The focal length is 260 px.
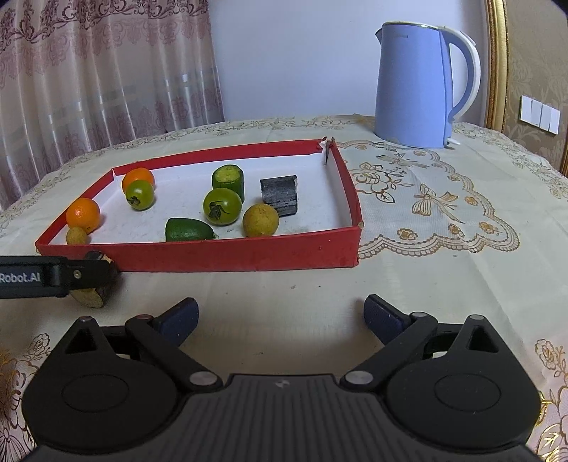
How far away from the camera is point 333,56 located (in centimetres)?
88.1

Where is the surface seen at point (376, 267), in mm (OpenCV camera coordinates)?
(68, 23, 184)

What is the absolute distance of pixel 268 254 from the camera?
0.177 metres

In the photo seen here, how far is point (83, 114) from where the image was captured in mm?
691

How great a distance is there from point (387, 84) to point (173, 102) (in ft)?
3.383

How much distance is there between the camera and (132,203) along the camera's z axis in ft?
0.853

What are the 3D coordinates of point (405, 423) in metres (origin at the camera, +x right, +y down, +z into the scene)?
(0.024, 0.036, 0.038)

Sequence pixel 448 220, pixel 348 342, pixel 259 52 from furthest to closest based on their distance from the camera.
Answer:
pixel 259 52 > pixel 448 220 > pixel 348 342

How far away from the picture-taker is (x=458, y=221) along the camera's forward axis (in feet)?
0.723

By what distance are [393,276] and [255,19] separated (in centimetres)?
124.5

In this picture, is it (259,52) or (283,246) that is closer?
(283,246)

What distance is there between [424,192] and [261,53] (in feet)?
3.588

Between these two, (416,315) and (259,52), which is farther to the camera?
(259,52)

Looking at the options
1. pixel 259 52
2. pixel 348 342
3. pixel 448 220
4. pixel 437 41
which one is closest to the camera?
pixel 348 342

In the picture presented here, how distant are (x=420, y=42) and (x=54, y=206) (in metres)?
0.682

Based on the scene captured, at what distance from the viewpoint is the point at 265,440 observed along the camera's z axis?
0.038 meters

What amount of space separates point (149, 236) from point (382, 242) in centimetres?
21.1

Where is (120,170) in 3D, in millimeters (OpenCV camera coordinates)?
(-237, -97, 332)

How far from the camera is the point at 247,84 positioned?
1117mm

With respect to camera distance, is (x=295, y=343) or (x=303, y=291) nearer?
(x=295, y=343)

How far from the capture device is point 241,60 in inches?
41.47

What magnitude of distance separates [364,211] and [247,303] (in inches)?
5.62

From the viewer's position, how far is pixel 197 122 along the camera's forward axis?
1208mm
